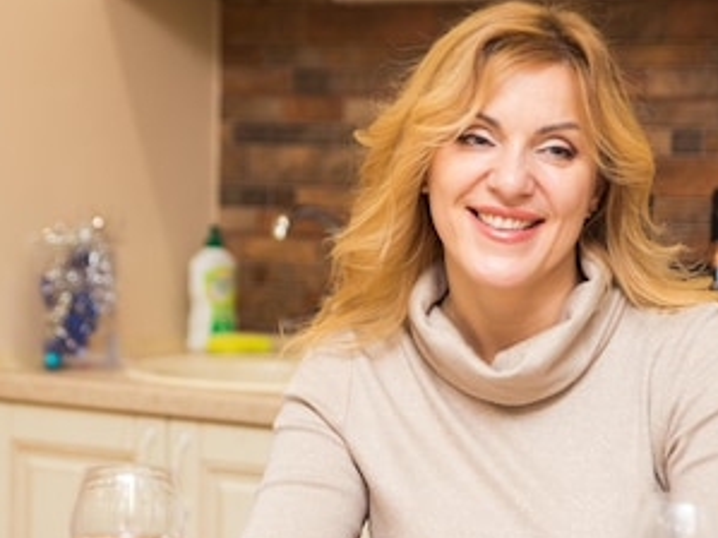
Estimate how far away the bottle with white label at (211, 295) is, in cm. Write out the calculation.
Endpoints: (211, 225), (211, 337)
True span ≈ 22.5 cm
Apparent span = 337 − 225 = 112 px
Focal length ≈ 2030 px
Depth = focal length × true span ÷ apparent span = 2030 × 22.5 ÷ 112 = 407.8 cm
